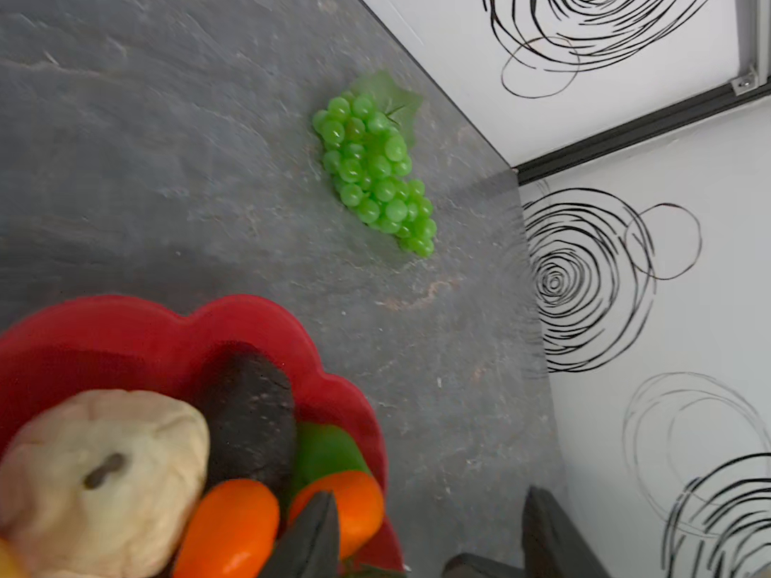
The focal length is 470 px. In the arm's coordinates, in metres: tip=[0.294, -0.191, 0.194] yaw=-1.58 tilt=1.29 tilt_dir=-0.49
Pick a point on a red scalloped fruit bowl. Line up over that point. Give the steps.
Red scalloped fruit bowl: at (96, 342)
Where the gripper would land: (116, 529)
Error right in the image ≈ -0.008 m
Error up in the image ≈ 0.060 m
Image right, in the arm's axes = (cos(yaw), sin(yaw)) = (cos(-1.58), sin(-1.58)) = (-0.009, -1.000)
Image up, in the arm's axes = (-sin(yaw), cos(yaw)) = (1.000, -0.009)
Move = error right × image right + error up × image up = -0.008 × (-0.009, -1.000) + 0.060 × (1.000, -0.009) = (0.060, 0.007) m
Goal = tip + move = (0.294, -0.191) + (0.060, 0.007) = (0.354, -0.184) m
Length of the move = √(0.060² + 0.007²) = 0.060 m
Already lined up (within 0.02 m)? 0.060 ≥ 0.02, so no
